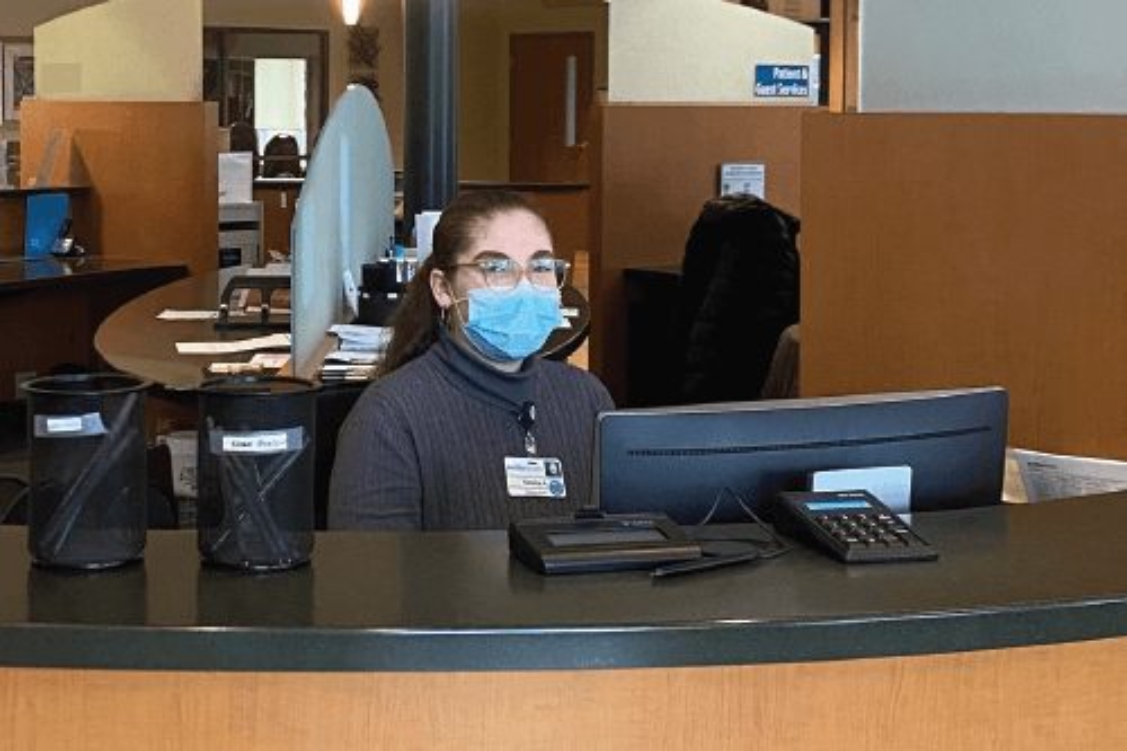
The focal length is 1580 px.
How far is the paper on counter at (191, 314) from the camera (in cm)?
509.8
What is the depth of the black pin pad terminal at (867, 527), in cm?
158.5
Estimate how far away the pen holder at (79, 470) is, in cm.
142.0
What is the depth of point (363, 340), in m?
4.078
